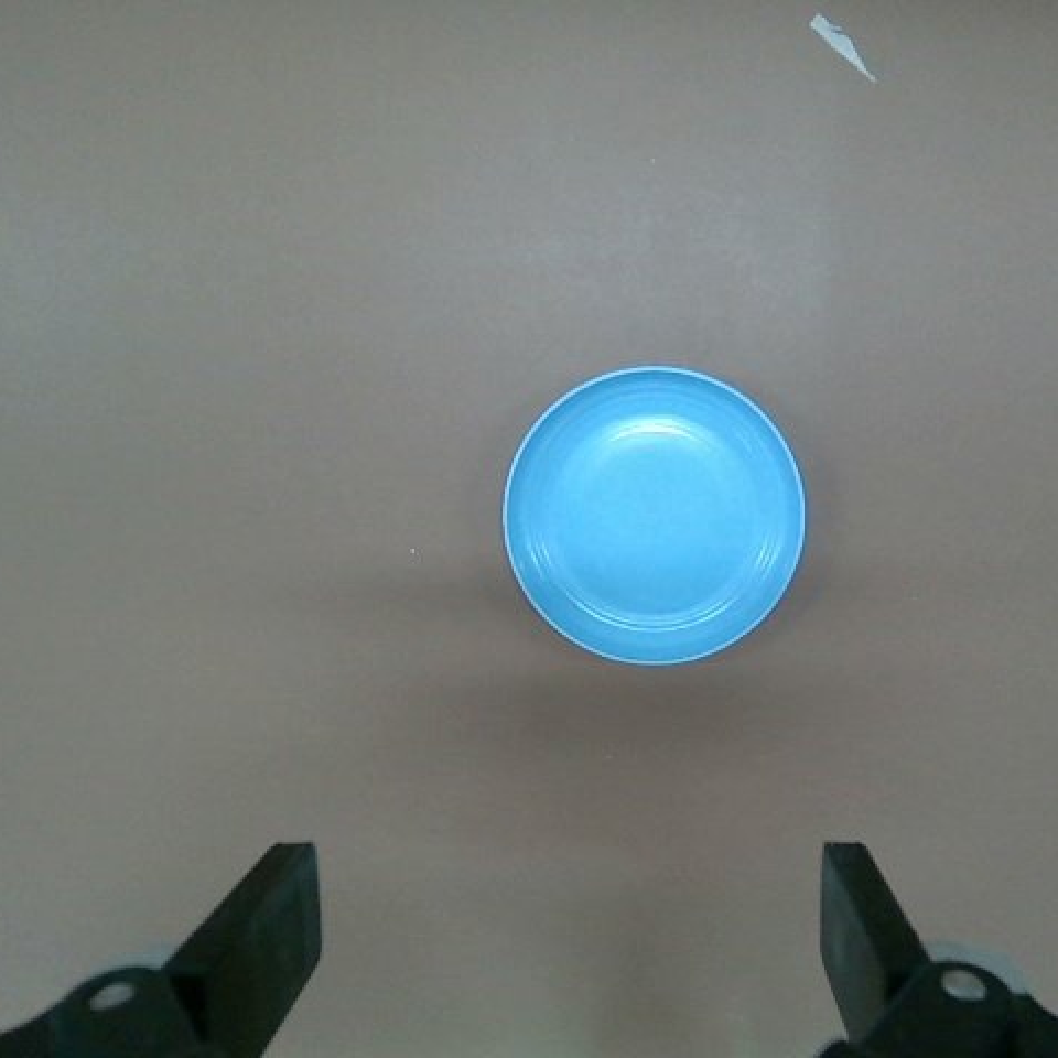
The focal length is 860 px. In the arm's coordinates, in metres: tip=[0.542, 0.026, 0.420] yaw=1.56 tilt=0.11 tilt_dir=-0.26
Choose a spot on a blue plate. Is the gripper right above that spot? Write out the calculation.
Blue plate: at (655, 501)
Spot straight below the gripper: (627, 509)
Error right in the picture ≈ 0.019 m
Error up in the picture ≈ 0.005 m
Picture right, in the arm's axes = (cos(yaw), sin(yaw)) = (cos(1.56), sin(1.56)) = (0.011, 1.000)
Picture up, in the arm's axes = (-sin(yaw), cos(yaw)) = (-1.000, 0.011)
Move = error right × picture right + error up × picture up = 0.019 × (0.011, 1.000) + 0.005 × (-1.000, 0.011) = (-0.005, 0.019) m
Target = tip + move = (0.542, 0.026) + (-0.005, 0.019) = (0.537, 0.045) m
Distance to move = √((-0.005)² + 0.019²) = 0.01965 m
Lined up (within 0.02 m)? 0.01965 < 0.02, so yes
